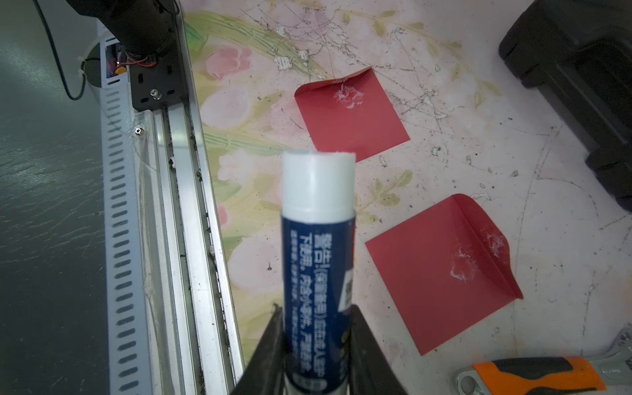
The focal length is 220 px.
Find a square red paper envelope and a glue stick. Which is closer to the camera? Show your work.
Square red paper envelope: at (442, 255), depth ≈ 23.1 cm
Glue stick: at (319, 174), depth ≈ 5.9 cm
Compare the depths: 5.9 < 23.1
Answer: glue stick
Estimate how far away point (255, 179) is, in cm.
26.6
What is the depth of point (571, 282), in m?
0.22
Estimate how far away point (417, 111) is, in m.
0.28
